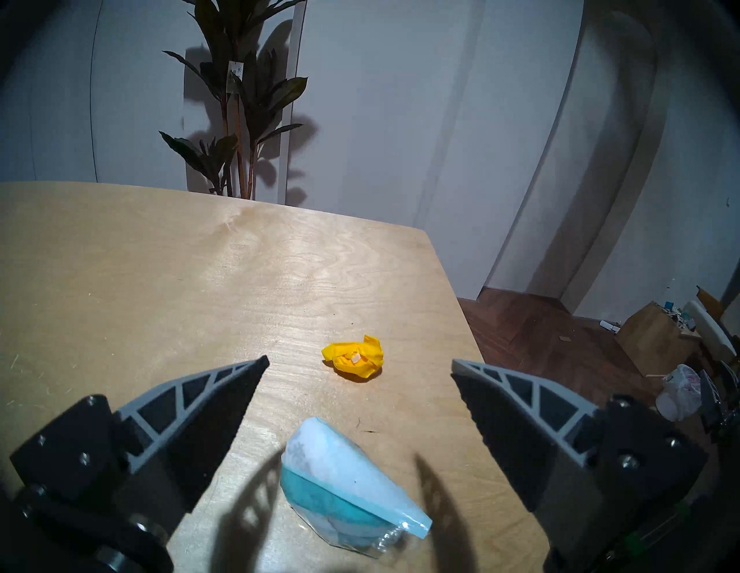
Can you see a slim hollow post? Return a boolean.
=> false
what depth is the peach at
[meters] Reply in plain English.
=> There isn't a peach in this view.
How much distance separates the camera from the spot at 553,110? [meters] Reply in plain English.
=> The camera is 1.184 meters from the spot at 553,110.
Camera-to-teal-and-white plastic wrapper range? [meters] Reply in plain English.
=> About 0.122 meters.
